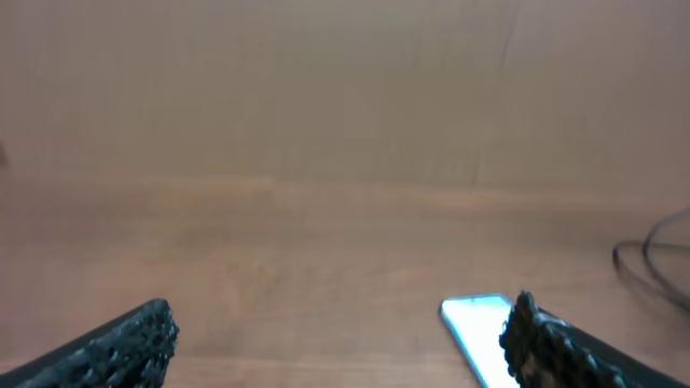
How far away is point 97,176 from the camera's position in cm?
59.2

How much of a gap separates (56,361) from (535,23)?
2.231 feet

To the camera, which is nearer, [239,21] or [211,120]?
[239,21]

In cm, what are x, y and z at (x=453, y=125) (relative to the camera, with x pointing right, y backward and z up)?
(19.0, -61.8, 12.2)

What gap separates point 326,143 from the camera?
0.617 metres

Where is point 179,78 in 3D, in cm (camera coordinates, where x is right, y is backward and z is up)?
(-26.6, -55.6, 18.6)

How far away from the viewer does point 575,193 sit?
0.678 m

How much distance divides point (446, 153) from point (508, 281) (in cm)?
28.8

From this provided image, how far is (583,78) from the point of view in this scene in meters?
0.597

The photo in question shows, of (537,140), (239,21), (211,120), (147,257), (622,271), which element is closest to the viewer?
(147,257)

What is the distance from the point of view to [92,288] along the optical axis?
0.357 metres

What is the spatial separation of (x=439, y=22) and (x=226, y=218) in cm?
44.2

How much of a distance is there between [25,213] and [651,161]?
1057 millimetres

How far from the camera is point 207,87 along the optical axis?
0.565 metres

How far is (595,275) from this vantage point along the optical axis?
0.439 meters

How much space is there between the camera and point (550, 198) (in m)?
0.641

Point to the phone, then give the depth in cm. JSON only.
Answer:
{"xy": [474, 327], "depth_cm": 33.7}

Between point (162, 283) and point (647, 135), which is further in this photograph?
point (647, 135)
